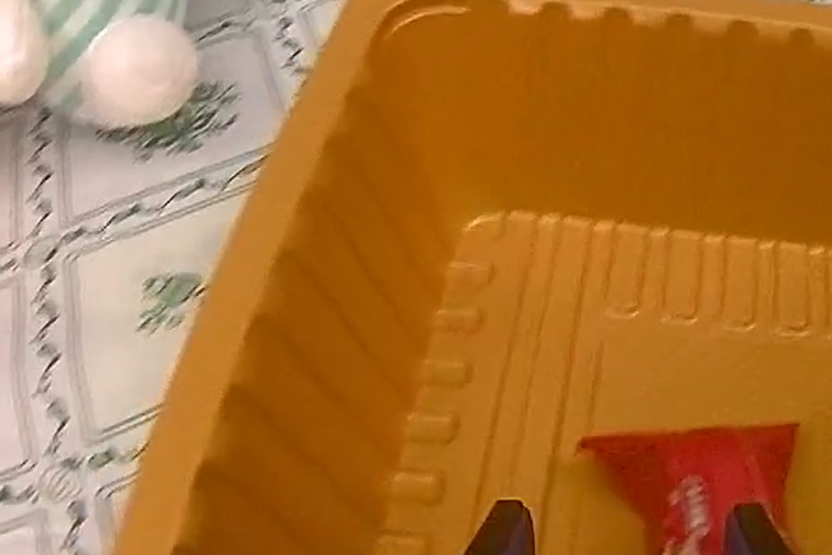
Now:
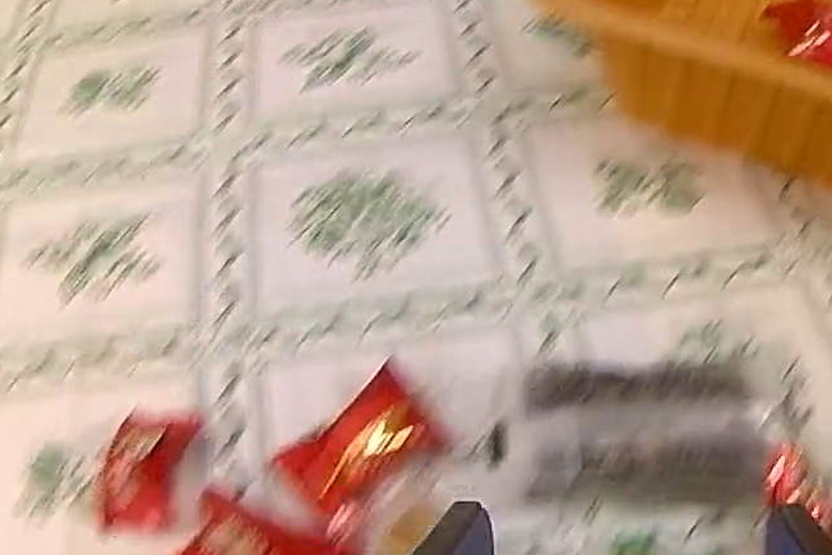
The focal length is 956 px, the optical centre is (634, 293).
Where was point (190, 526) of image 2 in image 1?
out of view
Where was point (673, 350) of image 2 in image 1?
out of view
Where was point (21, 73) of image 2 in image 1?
out of view
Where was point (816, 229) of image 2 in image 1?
out of view
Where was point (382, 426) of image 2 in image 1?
out of view
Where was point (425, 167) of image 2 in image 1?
out of view
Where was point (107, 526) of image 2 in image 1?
out of view
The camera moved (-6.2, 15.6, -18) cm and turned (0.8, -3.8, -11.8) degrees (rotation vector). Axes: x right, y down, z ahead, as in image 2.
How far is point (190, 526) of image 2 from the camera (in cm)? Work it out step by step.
Same point in image 1: out of view, so can't triangulate
Depth by eye ≈ 24.2 cm
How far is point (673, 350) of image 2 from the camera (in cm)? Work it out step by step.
Same point in image 1: out of view, so can't triangulate
Depth by eye ≈ 29.8 cm
